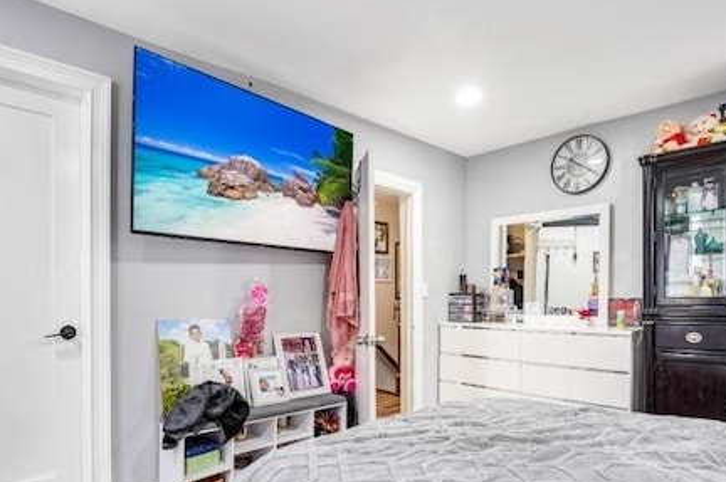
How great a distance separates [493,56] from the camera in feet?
8.74

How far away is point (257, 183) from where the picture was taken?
282 cm

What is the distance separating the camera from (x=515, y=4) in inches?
86.7

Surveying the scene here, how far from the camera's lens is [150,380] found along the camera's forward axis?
2.42m

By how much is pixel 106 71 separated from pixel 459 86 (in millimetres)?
1979

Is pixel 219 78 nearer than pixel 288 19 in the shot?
No

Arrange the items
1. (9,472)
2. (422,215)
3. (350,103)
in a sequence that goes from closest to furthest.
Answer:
1. (9,472)
2. (350,103)
3. (422,215)

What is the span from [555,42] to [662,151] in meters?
1.06

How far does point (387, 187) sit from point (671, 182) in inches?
76.2

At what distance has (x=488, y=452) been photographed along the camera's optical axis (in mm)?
1285

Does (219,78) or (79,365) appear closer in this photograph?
(79,365)

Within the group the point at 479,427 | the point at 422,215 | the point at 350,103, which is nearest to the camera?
the point at 479,427

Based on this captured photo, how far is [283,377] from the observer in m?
2.80

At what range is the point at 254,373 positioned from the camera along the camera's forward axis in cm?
268

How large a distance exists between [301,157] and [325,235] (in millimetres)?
531

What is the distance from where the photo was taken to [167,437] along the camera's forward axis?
7.32 feet

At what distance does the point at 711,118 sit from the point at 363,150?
224 cm

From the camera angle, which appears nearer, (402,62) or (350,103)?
(402,62)

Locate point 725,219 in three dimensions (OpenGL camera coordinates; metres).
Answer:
(2.09, 0.12, -2.66)

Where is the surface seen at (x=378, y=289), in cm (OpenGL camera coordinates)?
(19, -59, -547)

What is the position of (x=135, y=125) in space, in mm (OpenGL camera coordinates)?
(-1105, 552, -2363)

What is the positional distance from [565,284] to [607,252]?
1.29 ft

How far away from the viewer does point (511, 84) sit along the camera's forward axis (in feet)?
9.82
